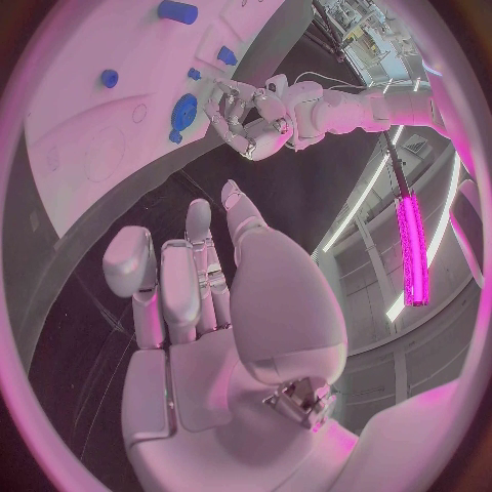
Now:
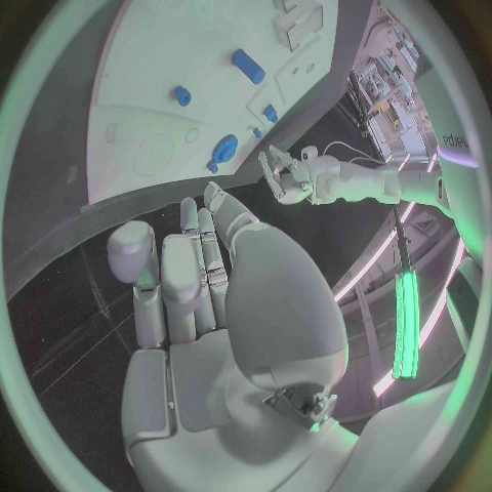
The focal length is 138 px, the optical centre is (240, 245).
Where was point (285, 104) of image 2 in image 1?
[242, 41]
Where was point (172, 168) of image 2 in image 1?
[130, 157]
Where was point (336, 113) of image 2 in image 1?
[306, 44]
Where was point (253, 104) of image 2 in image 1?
[202, 51]
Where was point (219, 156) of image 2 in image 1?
[180, 122]
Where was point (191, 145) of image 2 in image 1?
[142, 124]
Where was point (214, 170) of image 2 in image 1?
[178, 140]
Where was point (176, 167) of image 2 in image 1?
[135, 154]
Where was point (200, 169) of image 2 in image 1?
[162, 145]
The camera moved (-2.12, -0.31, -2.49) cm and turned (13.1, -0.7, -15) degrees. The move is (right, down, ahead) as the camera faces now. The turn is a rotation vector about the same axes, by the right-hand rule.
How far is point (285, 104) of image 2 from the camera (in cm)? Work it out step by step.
Same point in image 1: (242, 41)
Lens distortion: too large to triangulate
Depth by eye ≈ 25.5 cm
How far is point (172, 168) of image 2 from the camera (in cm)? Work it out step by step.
Same point in image 1: (130, 157)
Lens distortion: too large to triangulate
Depth by eye ≈ 21.2 cm
